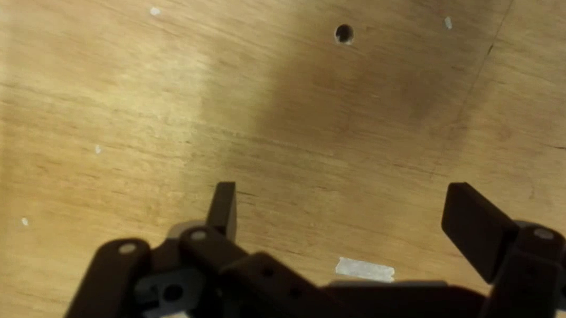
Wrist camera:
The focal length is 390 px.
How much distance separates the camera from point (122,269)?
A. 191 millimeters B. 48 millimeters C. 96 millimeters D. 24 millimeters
C
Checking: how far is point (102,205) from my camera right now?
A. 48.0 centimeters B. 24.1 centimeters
B
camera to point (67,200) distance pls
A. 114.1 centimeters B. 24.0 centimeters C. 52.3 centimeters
B
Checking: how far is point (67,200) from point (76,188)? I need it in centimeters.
1.1 centimeters
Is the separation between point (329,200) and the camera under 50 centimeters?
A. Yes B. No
A
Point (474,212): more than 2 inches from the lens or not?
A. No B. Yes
B
